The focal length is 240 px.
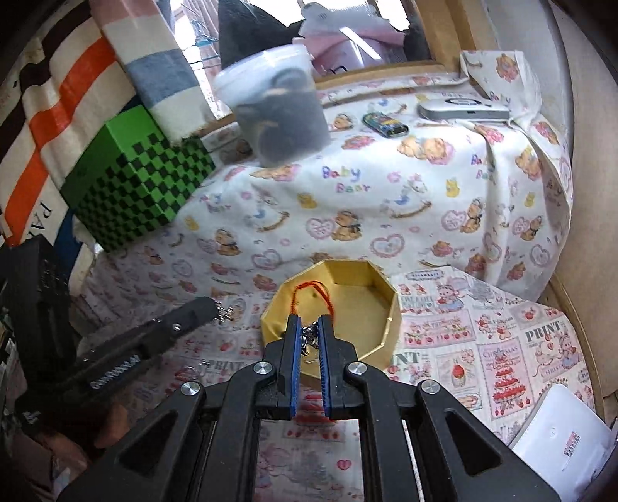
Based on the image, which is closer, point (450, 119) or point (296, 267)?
point (450, 119)

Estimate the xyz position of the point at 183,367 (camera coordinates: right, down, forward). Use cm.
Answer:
(-15.7, 13.3, 24.5)

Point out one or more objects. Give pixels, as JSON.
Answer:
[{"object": "small silver trinket", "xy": [308, 340]}, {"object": "gold octagonal box", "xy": [390, 309]}, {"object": "red cord bracelet", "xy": [309, 293]}]

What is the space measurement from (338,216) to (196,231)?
0.154 m

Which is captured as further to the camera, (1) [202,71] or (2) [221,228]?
(1) [202,71]

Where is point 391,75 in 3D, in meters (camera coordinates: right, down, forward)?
(0.102, -0.230, 0.216)

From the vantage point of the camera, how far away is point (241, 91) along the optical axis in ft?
0.507

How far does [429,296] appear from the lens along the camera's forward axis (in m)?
0.218

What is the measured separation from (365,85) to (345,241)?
7.43 inches

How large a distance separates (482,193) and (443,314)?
0.398ft

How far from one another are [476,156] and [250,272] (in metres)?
0.270

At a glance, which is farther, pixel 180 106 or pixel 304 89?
pixel 180 106

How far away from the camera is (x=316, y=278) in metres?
0.254

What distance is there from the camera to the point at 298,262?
0.261 metres

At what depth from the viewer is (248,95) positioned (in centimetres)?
15.7

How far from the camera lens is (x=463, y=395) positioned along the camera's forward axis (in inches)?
5.37

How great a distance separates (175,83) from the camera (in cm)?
17.0

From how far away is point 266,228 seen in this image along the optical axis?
0.235m
